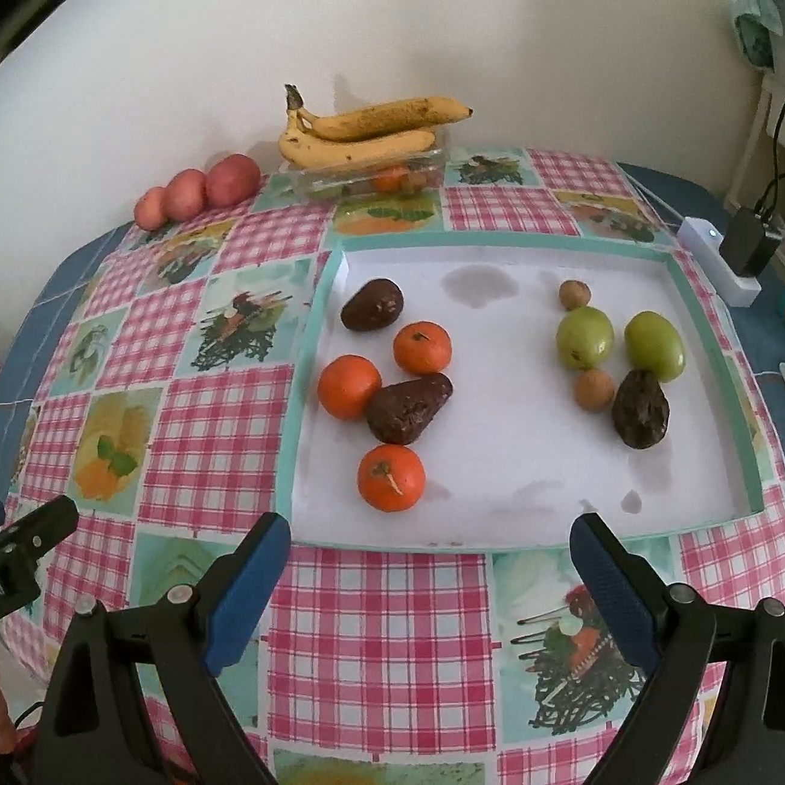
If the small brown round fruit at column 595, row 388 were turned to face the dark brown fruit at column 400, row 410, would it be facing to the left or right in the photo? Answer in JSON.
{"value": "left"}
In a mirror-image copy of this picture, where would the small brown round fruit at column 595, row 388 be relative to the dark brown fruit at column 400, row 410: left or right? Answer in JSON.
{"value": "left"}
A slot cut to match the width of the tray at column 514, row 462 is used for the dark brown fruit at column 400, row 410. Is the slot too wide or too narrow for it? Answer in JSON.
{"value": "too wide"}
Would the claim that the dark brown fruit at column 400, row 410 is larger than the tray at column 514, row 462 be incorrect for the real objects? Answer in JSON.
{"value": "yes"}
